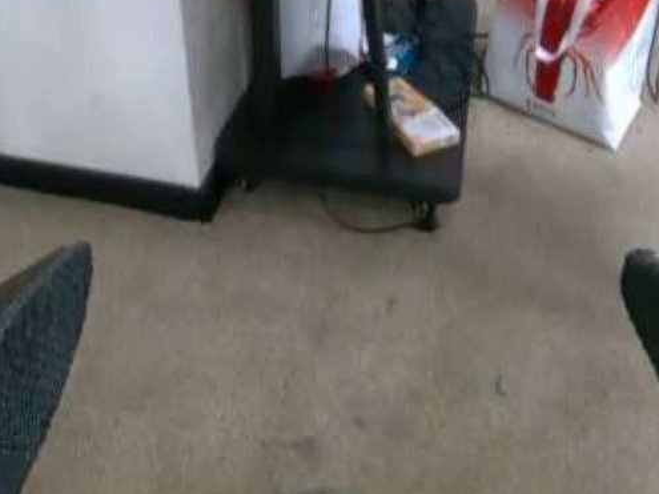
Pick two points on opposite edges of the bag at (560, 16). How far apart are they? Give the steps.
Real size ≈ 29.0 cm
Edges: (496, 4), (654, 36)
Apparent size = √((654 - 496)² + (36 - 4)²) = 161 px
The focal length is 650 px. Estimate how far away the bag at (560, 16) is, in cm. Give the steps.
Distance from the camera = focal length × real size / apparent size = 650 × 29.0 / 161 = 117.1 cm
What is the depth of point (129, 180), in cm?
110.4
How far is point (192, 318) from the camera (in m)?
0.946
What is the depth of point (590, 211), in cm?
111.0
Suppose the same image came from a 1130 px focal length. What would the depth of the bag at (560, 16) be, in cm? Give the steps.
Distance from the camera = focal length × real size / apparent size = 1130 × 29.0 / 161 = 203.5 cm
